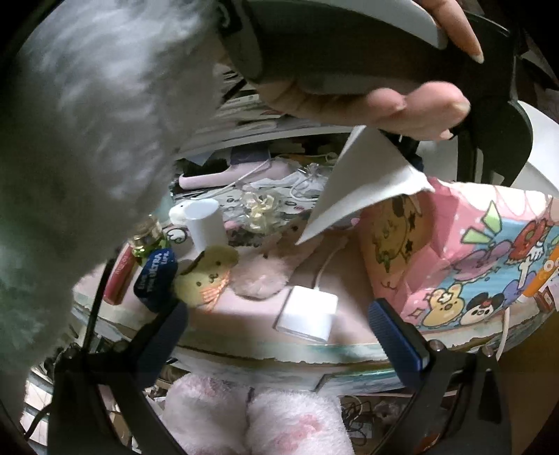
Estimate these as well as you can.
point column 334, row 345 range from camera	0.145 m
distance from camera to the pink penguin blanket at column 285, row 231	pink penguin blanket not visible
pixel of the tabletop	column 266, row 350
